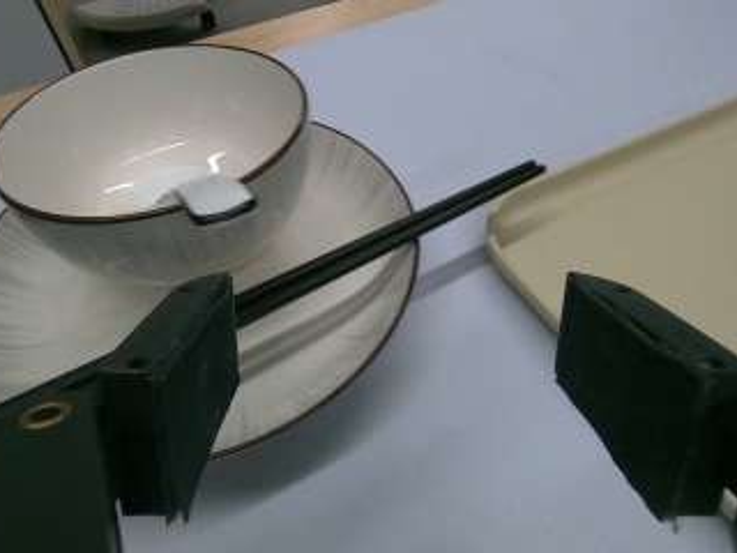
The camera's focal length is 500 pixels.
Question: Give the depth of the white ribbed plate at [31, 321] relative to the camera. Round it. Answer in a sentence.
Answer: I'd say 0.20 metres.

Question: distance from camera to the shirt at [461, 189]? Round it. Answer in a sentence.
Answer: I can't spot any shirt.

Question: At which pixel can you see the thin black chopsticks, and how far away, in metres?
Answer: [399, 231], 0.20 metres

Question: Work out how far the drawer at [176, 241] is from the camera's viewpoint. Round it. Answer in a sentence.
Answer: I'd need a view that shows the drawer, and this one doesn't.

